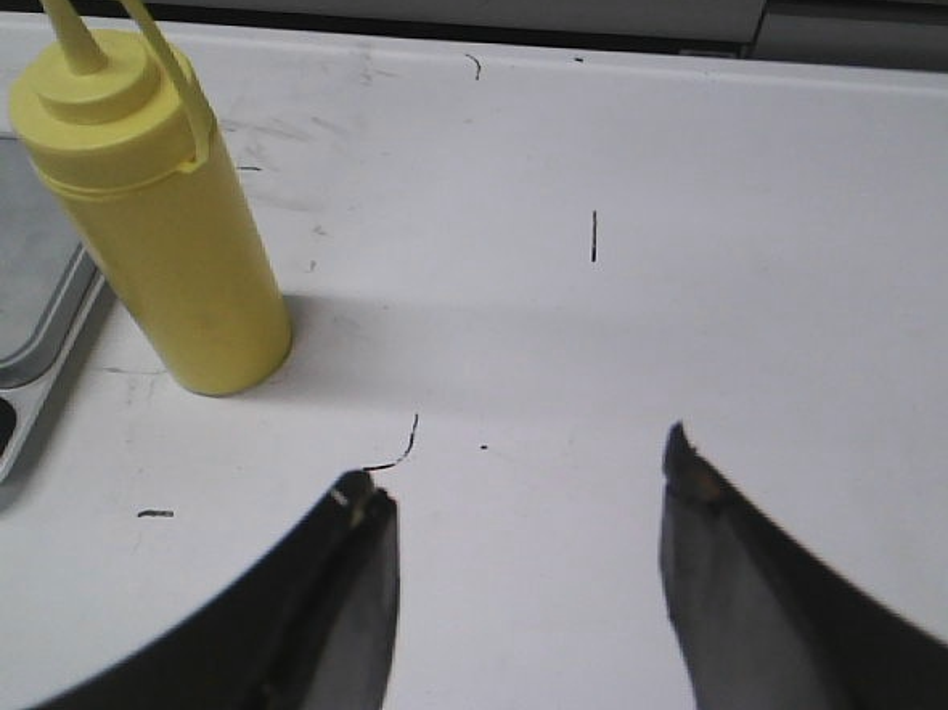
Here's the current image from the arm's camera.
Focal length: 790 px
- the bottle distance along gripper axis: 6.4 inches
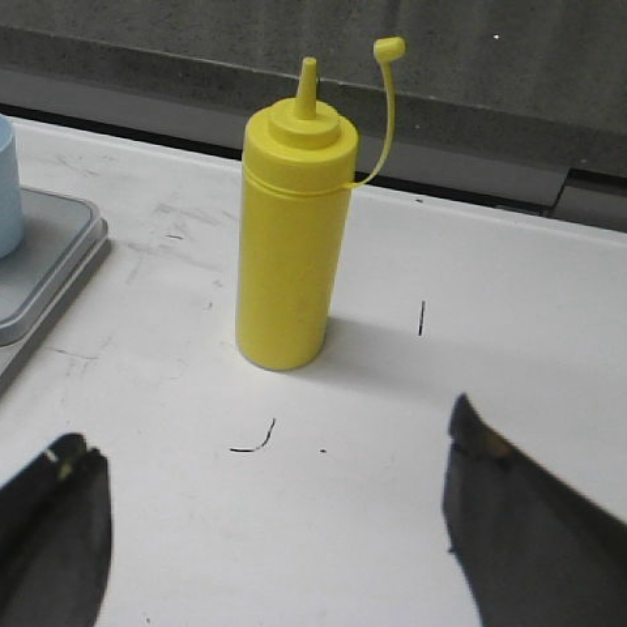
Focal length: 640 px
- the bottle distance along gripper axis: 9.3 inches
